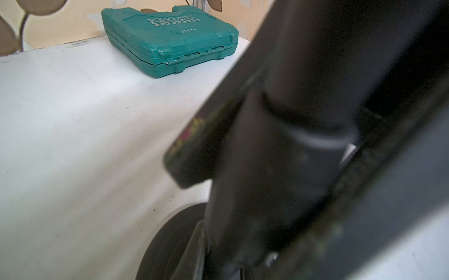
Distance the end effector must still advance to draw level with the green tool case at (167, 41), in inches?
10.0
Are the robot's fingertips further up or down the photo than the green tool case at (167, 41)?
down
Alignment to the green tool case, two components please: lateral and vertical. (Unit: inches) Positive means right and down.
-3.9, -4.3
